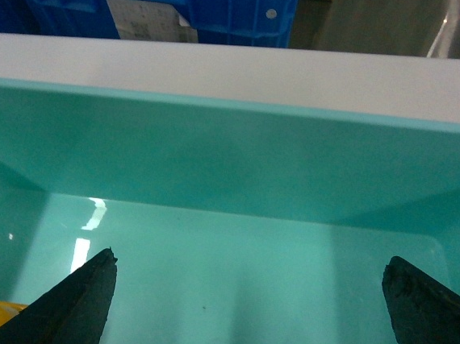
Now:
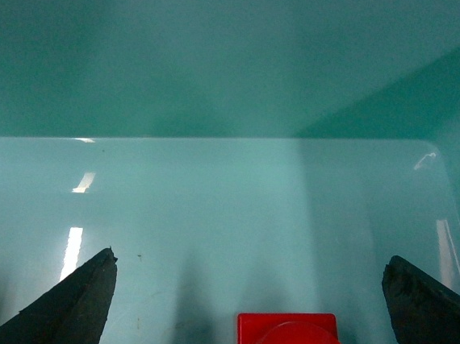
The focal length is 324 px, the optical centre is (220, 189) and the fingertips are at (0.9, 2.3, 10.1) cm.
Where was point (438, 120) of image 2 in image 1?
[442, 224]
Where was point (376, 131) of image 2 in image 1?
[395, 227]
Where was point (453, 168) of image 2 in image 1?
[451, 258]
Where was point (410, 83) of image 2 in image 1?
[422, 203]
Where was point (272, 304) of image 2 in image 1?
out of view
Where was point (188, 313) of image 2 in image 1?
out of view
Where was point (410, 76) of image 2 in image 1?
[422, 199]
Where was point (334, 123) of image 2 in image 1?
[362, 219]
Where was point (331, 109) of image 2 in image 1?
[359, 210]
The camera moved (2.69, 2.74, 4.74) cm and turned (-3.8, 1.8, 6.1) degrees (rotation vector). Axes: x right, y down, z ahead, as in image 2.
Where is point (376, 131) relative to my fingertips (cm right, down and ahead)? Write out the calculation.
Same point in image 1: (395, 227)
Lens distortion: small
With the camera's turn undone = (395, 227) rotated by (3.8, -1.8, -6.1) degrees = (383, 187)
Disparity in y = 187 - 131 = 56 px
Pixels from centre = 187 - 189 = -2 px
Depth = (focal length × move down - pixels from centre × move ahead) / disparity = (324 × 2.74 - (-2) × 4.74) / 56 = (887.76 - (-9.48)) / 56 = 897.24 / 56 = 16.0 cm
Right of the camera = (x - centre x) × depth / focal length = (376 - 220) × 16.0 / 324 = 7.7 cm
Down from the camera = (y - centre y) × depth / focal length = (131 - 189) × 16.0 / 324 = -2.9 cm
From the fingertips = (right, down, depth) - fingertips = (7.7, -2.9, 16.0) - (0.9, 2.3, 10.1) = (6.8, -5.2, 5.9) cm
Is that point where the fingertips would close? no
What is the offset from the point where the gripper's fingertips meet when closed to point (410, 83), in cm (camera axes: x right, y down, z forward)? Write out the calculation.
Same point in image 1: (422, 203)
Lens distortion: small
With the camera's turn undone = (422, 203) rotated by (3.8, -1.8, -6.1) degrees = (408, 161)
Disparity in y = 161 - 83 = 78 px
Pixels from centre = 161 - 189 = -28 px
Depth = (focal length × move down - pixels from centre × move ahead) / disparity = (324 × 2.74 - (-28) × 4.74) / 78 = (887.76 - (-132.72)) / 78 = 1020.48 / 78 = 13.1 cm
Right of the camera = (x - centre x) × depth / focal length = (410 - 220) × 13.1 / 324 = 7.7 cm
Down from the camera = (y - centre y) × depth / focal length = (83 - 189) × 13.1 / 324 = -4.3 cm
From the fingertips = (right, down, depth) - fingertips = (7.7, -4.3, 13.1) - (0.9, 2.3, 10.1) = (6.8, -6.6, 3.0) cm
Is that point where the fingertips would close? no
